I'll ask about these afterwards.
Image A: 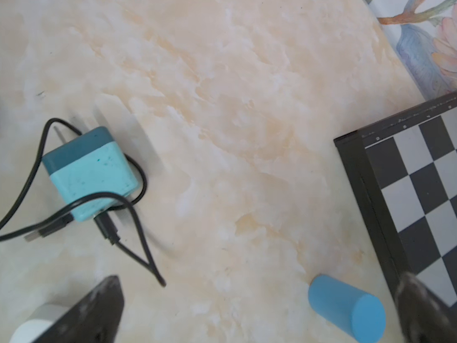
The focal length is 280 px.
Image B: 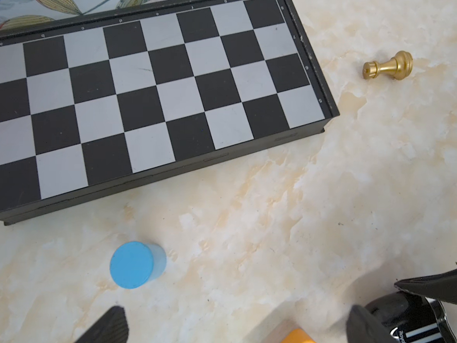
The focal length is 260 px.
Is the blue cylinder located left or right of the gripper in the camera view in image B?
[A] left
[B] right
[A]
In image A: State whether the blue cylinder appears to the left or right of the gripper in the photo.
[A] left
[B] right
[B]
